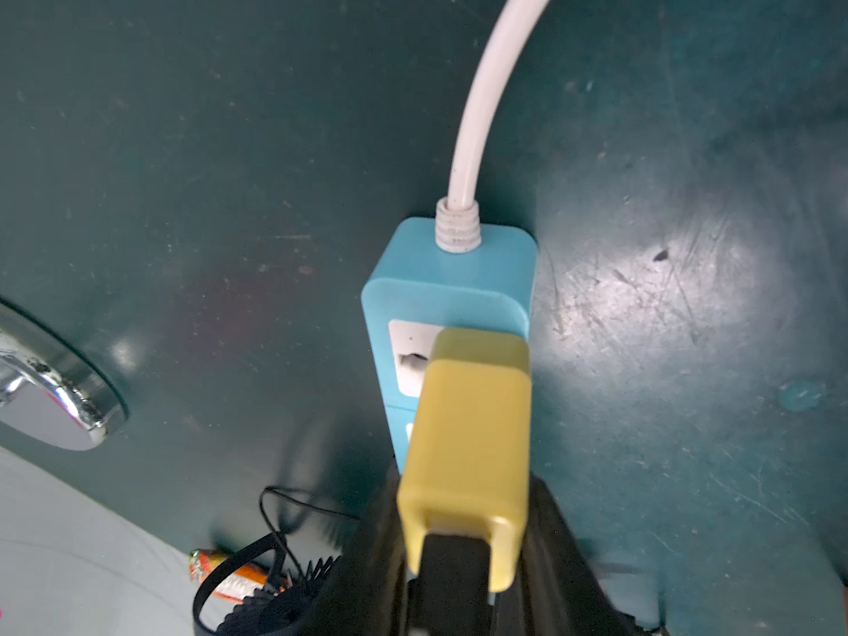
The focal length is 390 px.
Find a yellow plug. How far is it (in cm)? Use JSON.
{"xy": [466, 475], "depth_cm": 7.1}
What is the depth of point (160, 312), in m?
0.208
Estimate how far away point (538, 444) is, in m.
0.186
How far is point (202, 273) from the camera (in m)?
0.180
